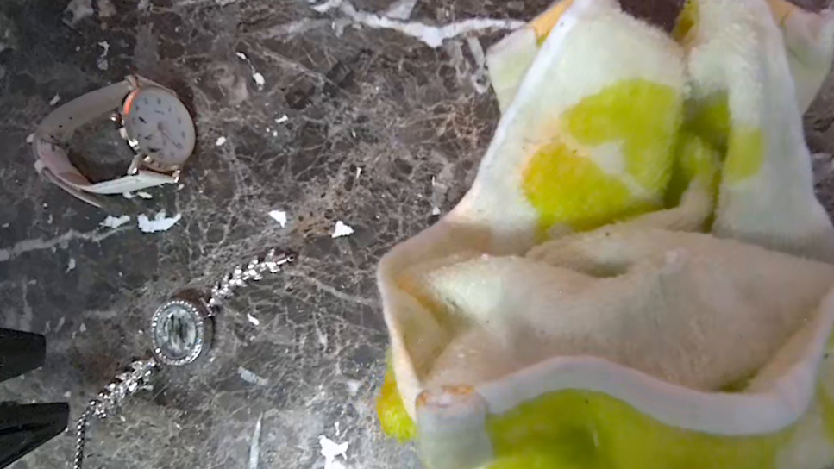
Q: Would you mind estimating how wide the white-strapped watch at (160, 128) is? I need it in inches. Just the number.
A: 1.8
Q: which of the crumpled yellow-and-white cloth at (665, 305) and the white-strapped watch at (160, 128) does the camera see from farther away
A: white-strapped watch
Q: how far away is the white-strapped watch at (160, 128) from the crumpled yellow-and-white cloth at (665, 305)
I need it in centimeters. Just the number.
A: 19.9
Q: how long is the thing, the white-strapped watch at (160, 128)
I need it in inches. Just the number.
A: 2.7
